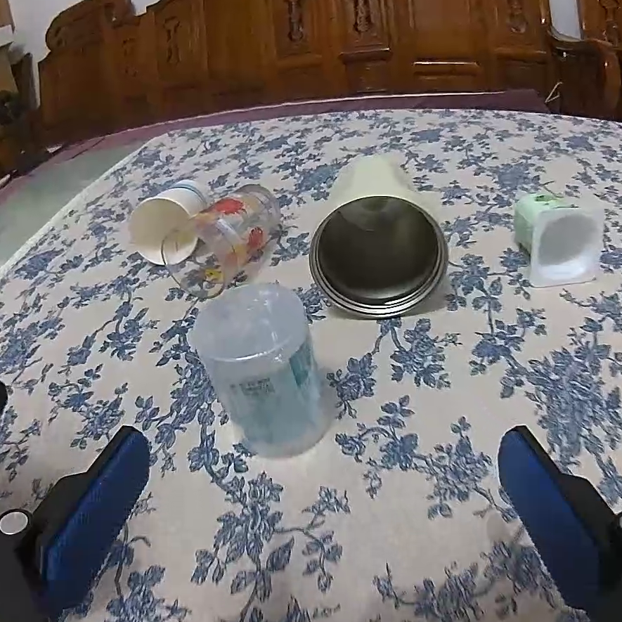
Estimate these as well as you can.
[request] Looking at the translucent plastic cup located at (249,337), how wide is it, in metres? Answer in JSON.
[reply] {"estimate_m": 0.052}
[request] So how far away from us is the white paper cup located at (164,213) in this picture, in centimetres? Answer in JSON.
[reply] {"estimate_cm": 37.7}
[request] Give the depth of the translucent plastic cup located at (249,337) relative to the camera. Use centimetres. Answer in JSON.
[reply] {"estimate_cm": 19.2}
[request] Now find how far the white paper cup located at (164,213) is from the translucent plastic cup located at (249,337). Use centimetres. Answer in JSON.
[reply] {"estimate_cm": 24.1}
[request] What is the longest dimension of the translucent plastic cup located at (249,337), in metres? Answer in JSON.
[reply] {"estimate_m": 0.095}
